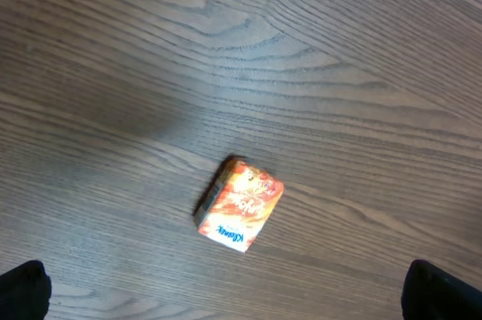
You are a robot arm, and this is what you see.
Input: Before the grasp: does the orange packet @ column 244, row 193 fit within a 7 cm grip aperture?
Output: yes
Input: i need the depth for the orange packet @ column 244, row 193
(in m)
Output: approximately 0.284 m
